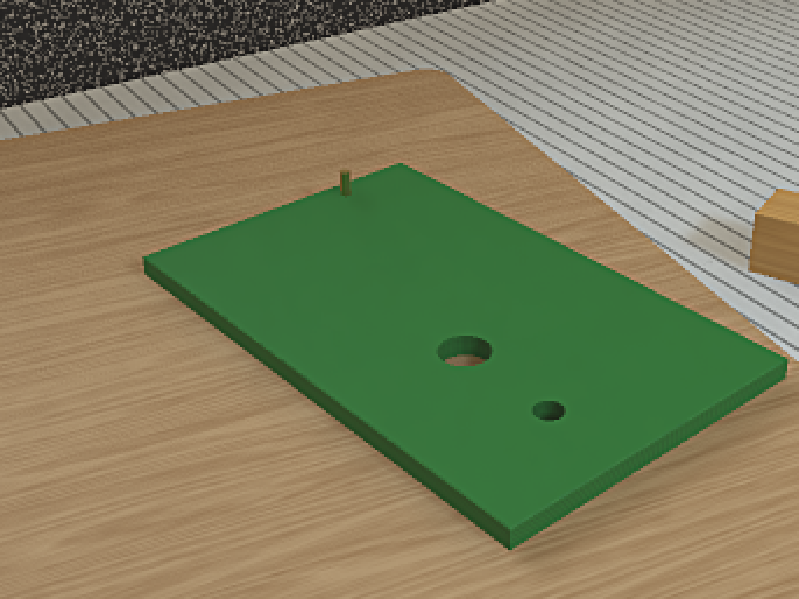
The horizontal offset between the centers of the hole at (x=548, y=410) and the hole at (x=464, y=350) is 0.04 m.
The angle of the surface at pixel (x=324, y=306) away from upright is 90°.
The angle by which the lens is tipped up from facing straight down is 59°.
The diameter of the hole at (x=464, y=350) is 0.02 m.
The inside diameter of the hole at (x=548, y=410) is 0.01 m.
